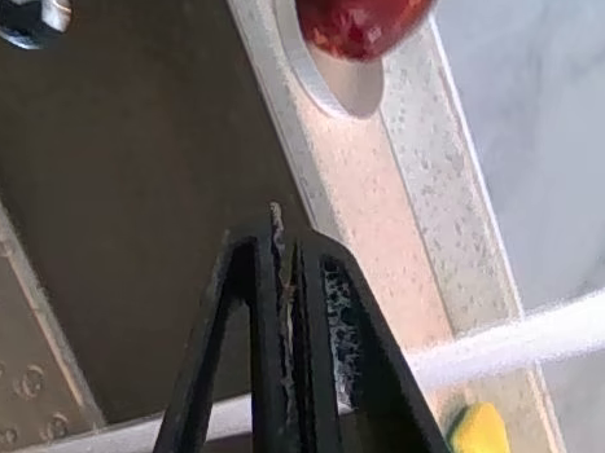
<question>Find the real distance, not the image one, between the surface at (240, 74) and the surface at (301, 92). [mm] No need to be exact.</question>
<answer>33</answer>
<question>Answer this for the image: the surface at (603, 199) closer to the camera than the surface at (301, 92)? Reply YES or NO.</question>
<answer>NO</answer>
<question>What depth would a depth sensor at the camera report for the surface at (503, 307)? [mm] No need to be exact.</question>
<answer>554</answer>
